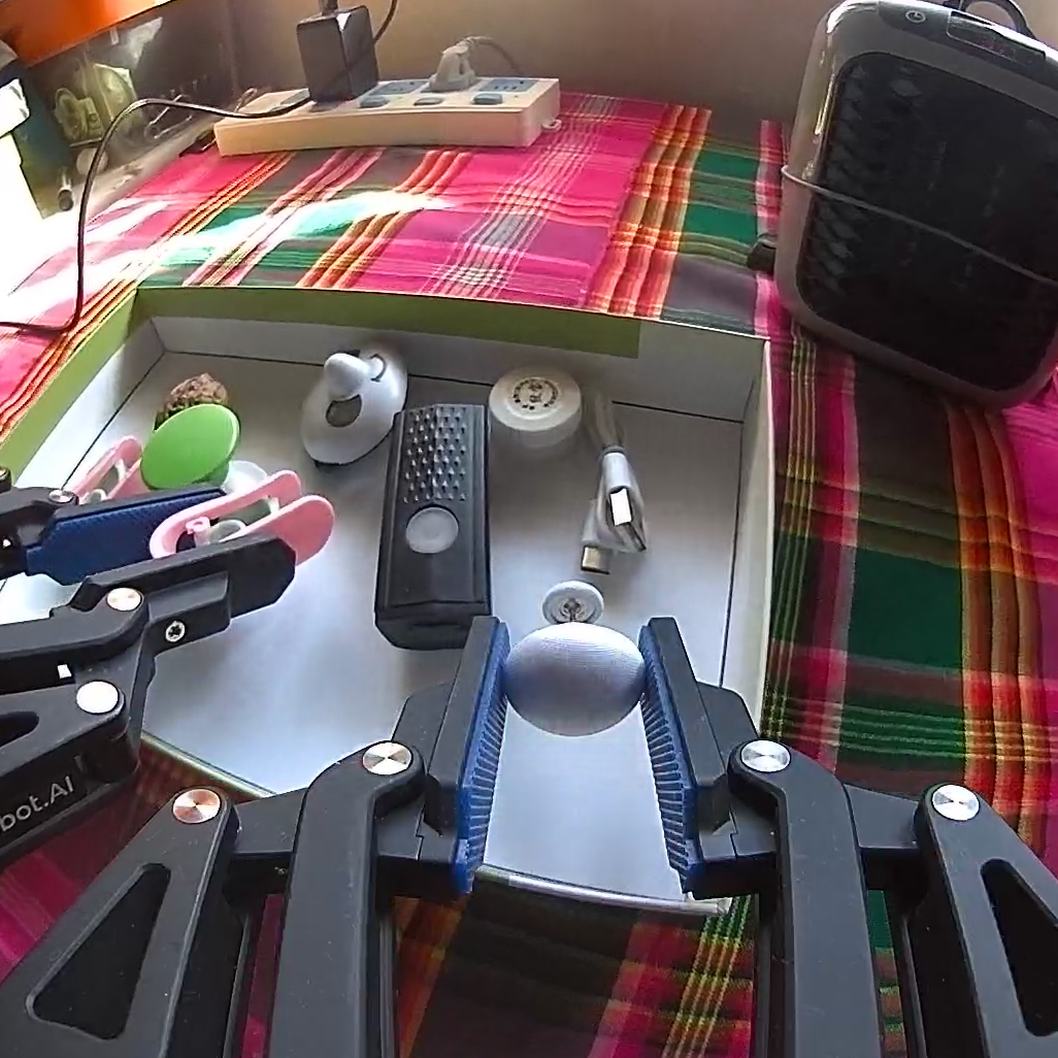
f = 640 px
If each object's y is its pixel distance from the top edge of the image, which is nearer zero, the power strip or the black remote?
the power strip
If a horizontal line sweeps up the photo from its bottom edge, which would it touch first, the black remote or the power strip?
the black remote
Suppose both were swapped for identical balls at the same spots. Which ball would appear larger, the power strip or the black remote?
the black remote
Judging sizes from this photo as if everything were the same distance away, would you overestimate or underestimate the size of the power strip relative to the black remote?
underestimate
